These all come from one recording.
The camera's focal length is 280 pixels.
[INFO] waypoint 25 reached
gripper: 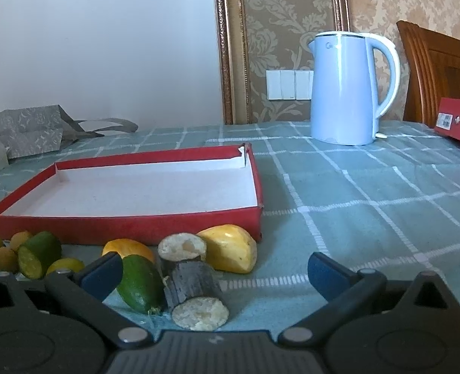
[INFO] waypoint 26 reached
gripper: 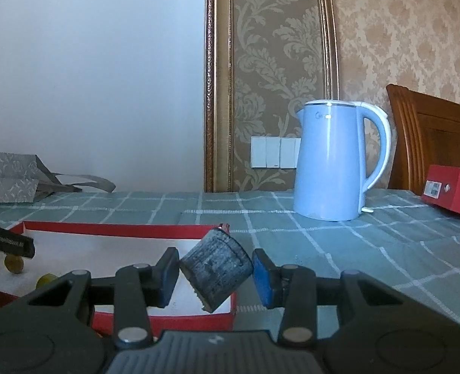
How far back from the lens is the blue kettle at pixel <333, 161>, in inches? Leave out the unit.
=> 20.1
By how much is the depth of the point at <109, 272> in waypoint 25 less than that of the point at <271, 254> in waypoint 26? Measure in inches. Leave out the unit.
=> 10.5
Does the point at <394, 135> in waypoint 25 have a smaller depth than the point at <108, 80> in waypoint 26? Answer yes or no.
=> yes
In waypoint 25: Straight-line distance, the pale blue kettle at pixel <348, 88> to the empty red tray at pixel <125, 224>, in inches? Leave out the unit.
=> 18.8
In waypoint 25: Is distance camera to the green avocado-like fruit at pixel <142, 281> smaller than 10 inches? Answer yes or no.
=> yes
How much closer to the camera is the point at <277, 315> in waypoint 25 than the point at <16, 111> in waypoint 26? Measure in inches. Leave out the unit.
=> 23.6
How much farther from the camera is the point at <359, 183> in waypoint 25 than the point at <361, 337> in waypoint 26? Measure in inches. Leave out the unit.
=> 11.7
